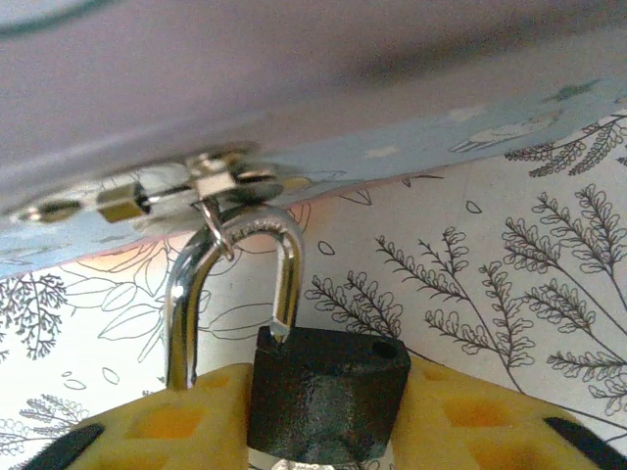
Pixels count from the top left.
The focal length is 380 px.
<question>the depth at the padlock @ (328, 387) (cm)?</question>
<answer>7.8 cm</answer>
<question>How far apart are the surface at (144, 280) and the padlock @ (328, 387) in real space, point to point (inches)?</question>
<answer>2.2 in</answer>
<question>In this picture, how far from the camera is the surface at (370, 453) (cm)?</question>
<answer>8.4 cm</answer>
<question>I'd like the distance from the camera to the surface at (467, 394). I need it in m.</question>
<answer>0.072 m</answer>
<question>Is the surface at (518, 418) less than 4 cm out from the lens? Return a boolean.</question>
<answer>false</answer>
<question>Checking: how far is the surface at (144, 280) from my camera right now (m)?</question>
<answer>0.100 m</answer>
